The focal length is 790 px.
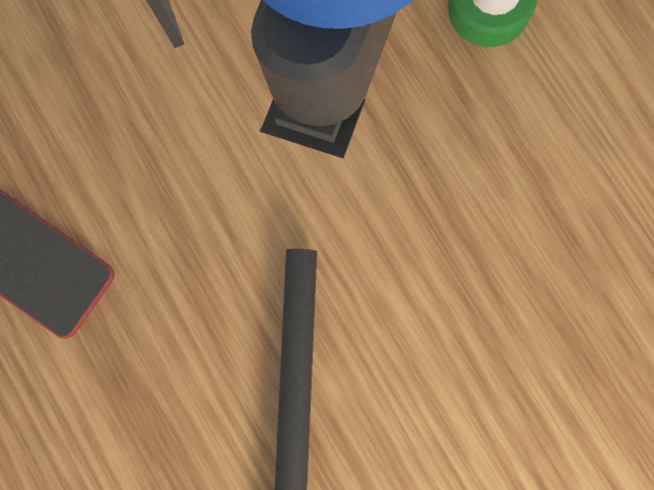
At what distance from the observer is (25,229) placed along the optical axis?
25.21 inches

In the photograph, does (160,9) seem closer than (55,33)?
Yes

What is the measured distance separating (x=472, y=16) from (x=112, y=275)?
1.162 ft

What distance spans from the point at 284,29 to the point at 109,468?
1.561ft

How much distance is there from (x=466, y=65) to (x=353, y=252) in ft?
0.600

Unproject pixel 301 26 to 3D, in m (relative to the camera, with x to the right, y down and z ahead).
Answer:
(-0.008, -0.068, 0.243)

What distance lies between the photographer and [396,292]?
63.1 cm

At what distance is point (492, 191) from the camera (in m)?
0.639

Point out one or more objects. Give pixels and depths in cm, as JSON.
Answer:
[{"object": "phone", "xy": [22, 258], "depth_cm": 63.7}]

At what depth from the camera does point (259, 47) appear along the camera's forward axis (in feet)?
0.807

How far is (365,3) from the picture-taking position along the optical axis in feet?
0.742

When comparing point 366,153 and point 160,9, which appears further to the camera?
point 366,153

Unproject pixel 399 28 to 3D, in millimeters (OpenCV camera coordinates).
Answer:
(61, -182, 660)

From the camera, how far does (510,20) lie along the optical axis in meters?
0.621

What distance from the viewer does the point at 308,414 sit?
1.974ft

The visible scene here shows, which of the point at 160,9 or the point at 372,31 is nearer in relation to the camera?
the point at 372,31

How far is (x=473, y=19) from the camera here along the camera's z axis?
2.041 ft

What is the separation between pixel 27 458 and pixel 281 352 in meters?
0.221
